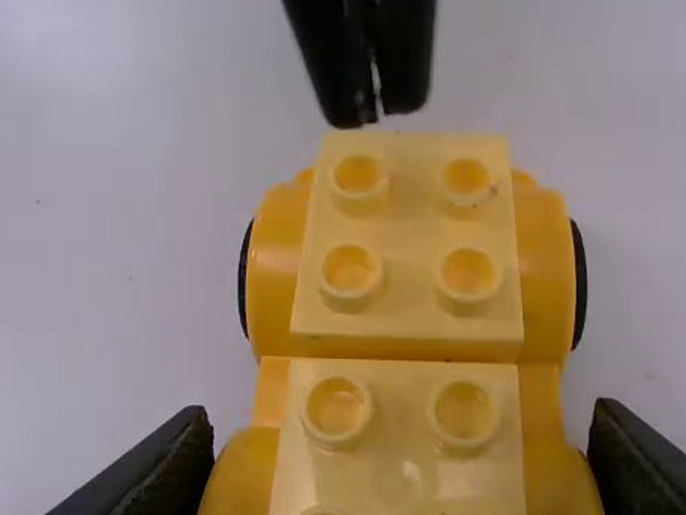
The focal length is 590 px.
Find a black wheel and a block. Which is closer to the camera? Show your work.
Black wheel: at (578, 237), depth: about 10.6 cm
Block: at (398, 481), depth: about 7.3 cm
Comparison: 7.3 < 10.6
Closer to the camera: block
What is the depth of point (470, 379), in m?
0.08
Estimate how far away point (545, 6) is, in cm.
17.6
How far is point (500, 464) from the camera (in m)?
0.07
